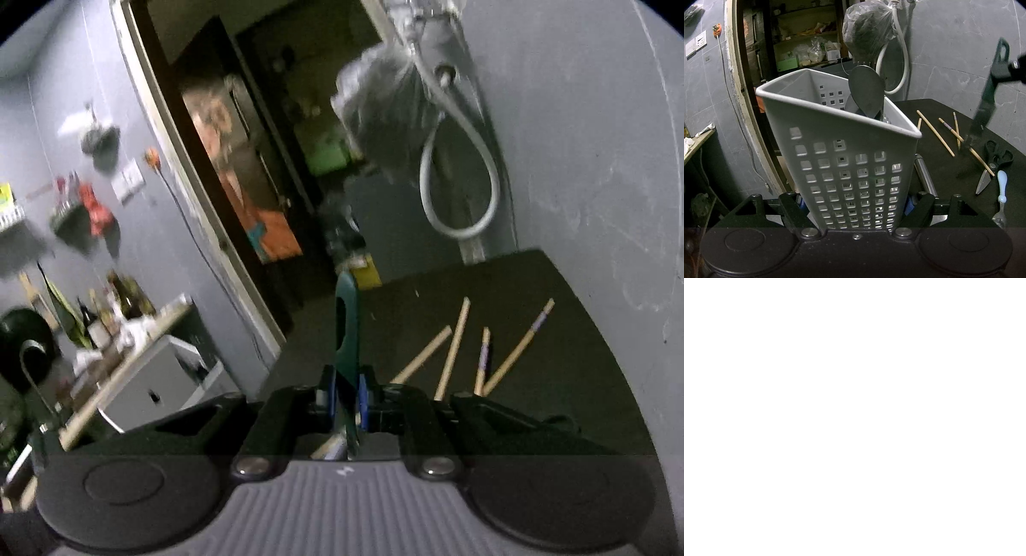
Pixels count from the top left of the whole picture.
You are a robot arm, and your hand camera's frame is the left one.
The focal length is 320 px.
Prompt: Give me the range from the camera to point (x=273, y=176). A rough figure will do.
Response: The camera is 157 centimeters from point (x=273, y=176).

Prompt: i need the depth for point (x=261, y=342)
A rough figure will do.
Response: That's 111 centimeters.

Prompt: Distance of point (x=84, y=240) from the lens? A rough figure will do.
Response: About 104 centimeters from the camera.

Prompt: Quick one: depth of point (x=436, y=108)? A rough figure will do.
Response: Close to 50 centimeters.

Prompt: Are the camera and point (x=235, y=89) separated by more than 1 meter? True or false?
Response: True.

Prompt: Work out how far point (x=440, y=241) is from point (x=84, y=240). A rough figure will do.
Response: approx 153 centimeters

